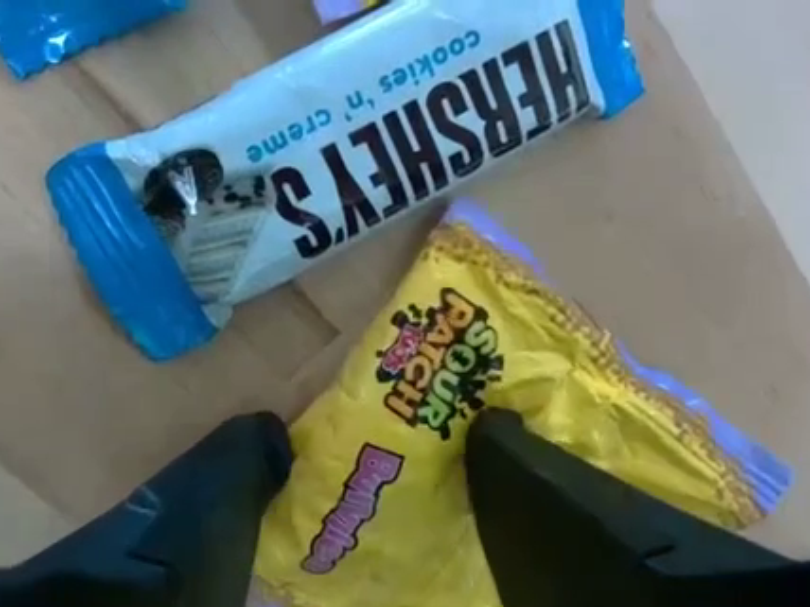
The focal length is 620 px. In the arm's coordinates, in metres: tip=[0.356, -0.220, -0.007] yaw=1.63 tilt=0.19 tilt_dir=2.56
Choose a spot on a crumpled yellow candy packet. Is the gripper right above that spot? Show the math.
Crumpled yellow candy packet: pixel (426, 502)
Where the gripper would land: (378, 440)
Error right in the picture ≈ 0.006 m
Error up in the picture ≈ -0.006 m
Picture right, in the arm's axes = (cos(yaw), sin(yaw)) = (cos(1.63), sin(1.63)) = (-0.059, 0.998)
Picture up, in the arm's axes = (-sin(yaw), cos(yaw)) = (-0.998, -0.059)
Move = error right * picture right + error up * picture up = 0.006 * (-0.059, 0.998) + (-0.006) * (-0.998, -0.059) = (0.006, 0.006) m
New position = tip + move = (0.356, -0.220) + (0.006, 0.006) = (0.362, -0.214) m
Distance to move = sqrt(0.006^2 + 0.006^2) = 0.008 m
Lined up (within 0.02 m)? 0.008 < 0.02, so yes
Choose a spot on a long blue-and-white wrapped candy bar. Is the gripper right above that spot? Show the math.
Long blue-and-white wrapped candy bar: pixel (341, 152)
Where the gripper would land: (378, 440)
Error right in the picture ≈ -0.008 m
Error up in the picture ≈ 0.048 m
Picture right, in the arm's axes = (cos(yaw), sin(yaw)) = (cos(1.63), sin(1.63)) = (-0.059, 0.998)
Picture up, in the arm's axes = (-sin(yaw), cos(yaw)) = (-0.998, -0.059)
Move = error right * picture right + error up * picture up = -0.008 * (-0.059, 0.998) + 0.048 * (-0.998, -0.059) = (-0.047, -0.011) m
New position = tip + move = (0.356, -0.220) + (-0.047, -0.011) = (0.309, -0.231) m
Distance to move = sqrt((-0.047)^2 + (-0.011)^2) = 0.048 m
Lined up (within 0.02 m)? 0.048 >= 0.02, so no
